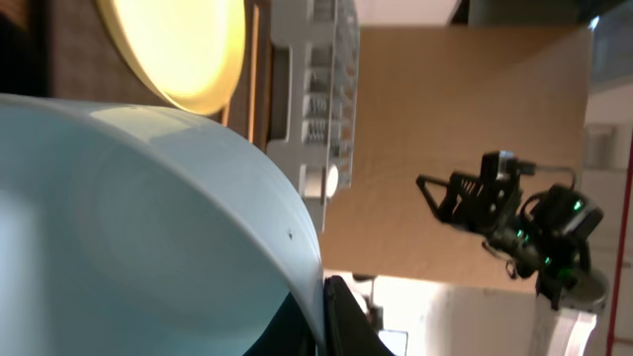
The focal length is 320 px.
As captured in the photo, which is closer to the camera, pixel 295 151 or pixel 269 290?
pixel 269 290

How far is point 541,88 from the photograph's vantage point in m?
0.937

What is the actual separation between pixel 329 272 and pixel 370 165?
1.306 feet

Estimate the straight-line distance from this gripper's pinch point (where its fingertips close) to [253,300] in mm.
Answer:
54

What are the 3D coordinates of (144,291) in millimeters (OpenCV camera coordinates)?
(-73, 47, 133)

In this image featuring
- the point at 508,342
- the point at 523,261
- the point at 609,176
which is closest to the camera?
the point at 523,261

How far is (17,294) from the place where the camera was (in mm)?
104

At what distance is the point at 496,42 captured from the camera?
0.947 metres

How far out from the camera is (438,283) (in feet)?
3.473

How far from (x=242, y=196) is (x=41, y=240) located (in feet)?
0.288

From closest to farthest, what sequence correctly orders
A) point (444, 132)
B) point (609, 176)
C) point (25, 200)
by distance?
point (25, 200), point (444, 132), point (609, 176)

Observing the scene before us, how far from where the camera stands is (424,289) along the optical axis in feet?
11.056

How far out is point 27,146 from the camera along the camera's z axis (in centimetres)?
9.2

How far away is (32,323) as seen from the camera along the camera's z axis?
0.109 meters

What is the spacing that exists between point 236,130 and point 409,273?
2.860 ft

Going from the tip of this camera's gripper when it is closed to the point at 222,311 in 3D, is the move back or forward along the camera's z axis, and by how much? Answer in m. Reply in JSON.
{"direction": "forward", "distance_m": 0.045}

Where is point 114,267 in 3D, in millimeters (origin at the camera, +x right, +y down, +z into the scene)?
(-82, 36, 127)

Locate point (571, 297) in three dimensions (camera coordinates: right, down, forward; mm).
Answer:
(343, 161, 432)

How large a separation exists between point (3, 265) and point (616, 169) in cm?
342.9

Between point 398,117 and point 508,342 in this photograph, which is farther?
point 508,342

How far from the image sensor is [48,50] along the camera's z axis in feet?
0.551

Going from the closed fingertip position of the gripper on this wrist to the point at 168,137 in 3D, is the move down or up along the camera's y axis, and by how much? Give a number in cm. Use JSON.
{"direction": "up", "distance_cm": 4.3}

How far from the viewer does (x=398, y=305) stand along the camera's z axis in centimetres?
343.7

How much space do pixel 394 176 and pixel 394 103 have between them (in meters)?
0.234

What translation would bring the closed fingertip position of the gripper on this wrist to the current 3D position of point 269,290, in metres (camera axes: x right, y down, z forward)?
(-0.020, 0.013, 0.040)

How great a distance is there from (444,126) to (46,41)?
39.16 inches
